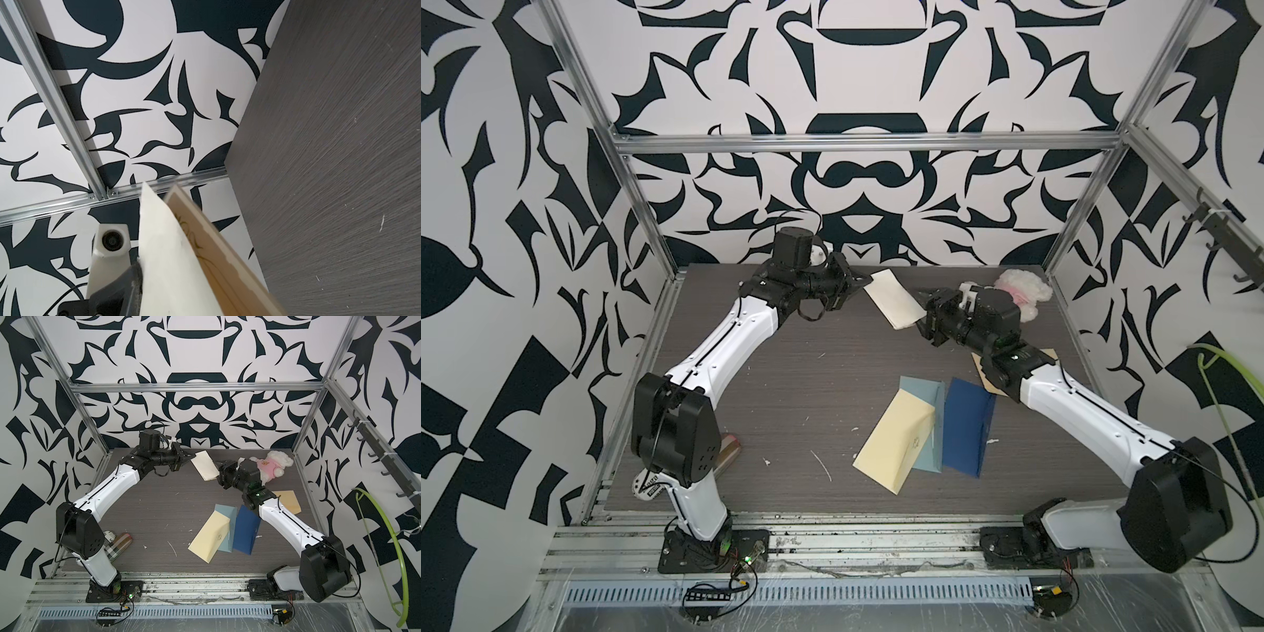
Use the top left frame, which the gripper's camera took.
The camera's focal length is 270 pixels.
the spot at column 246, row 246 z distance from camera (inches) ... 31.6
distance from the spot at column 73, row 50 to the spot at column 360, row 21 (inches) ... 15.9
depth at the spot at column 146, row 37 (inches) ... 17.9
